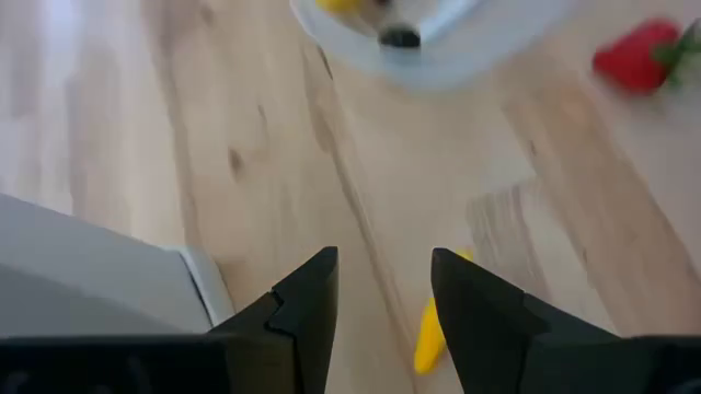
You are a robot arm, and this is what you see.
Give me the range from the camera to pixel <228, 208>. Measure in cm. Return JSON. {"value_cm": 30.2}
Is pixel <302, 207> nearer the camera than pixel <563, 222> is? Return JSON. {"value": false}
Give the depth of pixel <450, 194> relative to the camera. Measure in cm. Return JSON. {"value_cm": 25.9}
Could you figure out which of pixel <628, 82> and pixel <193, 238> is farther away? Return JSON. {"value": "pixel <193, 238>"}
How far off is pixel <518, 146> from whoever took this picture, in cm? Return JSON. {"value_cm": 25.1}
